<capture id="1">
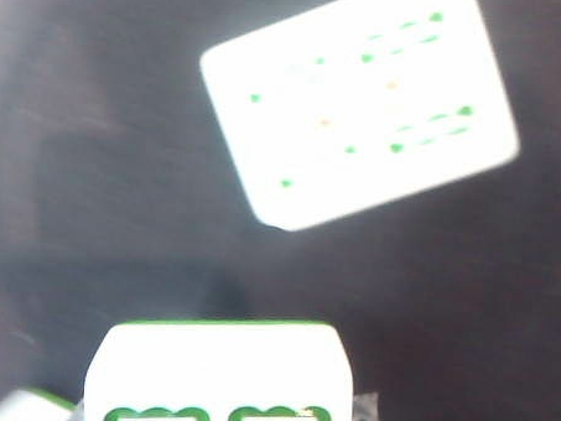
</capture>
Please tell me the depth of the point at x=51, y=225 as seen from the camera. Approximately 13 cm.
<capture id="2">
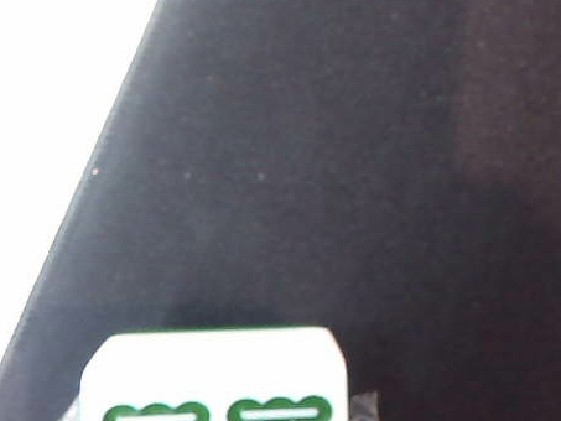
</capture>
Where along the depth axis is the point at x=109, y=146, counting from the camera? Approximately 12 cm.
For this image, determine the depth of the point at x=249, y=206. Approximately 11 cm.
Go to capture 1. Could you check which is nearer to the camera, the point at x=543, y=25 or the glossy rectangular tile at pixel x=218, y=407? The glossy rectangular tile at pixel x=218, y=407.
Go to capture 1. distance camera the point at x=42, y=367 Approximately 14 cm.
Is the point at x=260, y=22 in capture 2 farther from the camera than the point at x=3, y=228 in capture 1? No.
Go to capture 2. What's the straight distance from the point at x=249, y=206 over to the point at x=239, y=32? Approximately 3 cm.
